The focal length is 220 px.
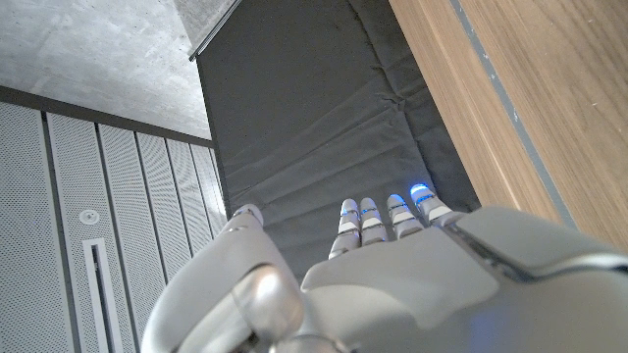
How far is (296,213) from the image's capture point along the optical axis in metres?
0.792

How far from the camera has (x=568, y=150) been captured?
0.196m

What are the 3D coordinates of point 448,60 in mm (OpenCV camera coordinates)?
(222, -194, 361)

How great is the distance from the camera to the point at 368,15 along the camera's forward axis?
26.62 inches

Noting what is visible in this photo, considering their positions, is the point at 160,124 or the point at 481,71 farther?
the point at 160,124

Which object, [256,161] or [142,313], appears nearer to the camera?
[256,161]

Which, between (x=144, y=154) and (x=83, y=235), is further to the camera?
(x=144, y=154)

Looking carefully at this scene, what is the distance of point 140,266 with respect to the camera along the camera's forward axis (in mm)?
1201

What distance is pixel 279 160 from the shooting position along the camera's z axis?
0.835 metres

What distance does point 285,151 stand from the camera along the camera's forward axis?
2.705 ft

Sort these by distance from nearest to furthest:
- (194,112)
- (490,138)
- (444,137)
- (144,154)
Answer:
(490,138)
(444,137)
(144,154)
(194,112)

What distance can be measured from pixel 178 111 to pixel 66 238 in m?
0.907

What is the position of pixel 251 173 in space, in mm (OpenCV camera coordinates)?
(-261, -54, 894)

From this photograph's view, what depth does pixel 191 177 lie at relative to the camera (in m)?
1.692

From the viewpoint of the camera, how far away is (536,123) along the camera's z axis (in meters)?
0.222

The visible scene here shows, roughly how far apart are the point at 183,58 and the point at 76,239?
3.221 feet

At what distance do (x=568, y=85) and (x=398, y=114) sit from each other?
475 millimetres

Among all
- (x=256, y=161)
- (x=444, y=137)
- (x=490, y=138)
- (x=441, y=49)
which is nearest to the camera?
(x=490, y=138)

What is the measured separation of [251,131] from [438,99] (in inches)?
27.05

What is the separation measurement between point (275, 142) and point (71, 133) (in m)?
1.174

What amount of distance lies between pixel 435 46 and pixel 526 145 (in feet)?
0.793

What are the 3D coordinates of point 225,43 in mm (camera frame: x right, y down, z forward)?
(-433, -636, 1047)

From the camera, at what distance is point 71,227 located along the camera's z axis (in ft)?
3.345
